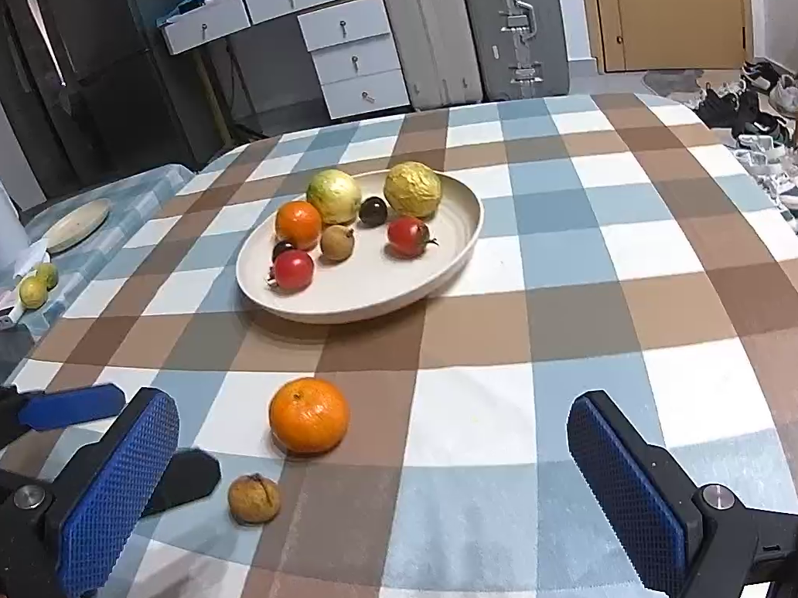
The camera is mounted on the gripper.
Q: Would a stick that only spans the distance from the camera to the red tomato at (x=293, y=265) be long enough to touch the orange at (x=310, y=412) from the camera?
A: yes
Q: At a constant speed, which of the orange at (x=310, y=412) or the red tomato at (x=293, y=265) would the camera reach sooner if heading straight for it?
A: the orange
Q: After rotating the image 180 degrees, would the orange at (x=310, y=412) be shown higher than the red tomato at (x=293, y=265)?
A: yes
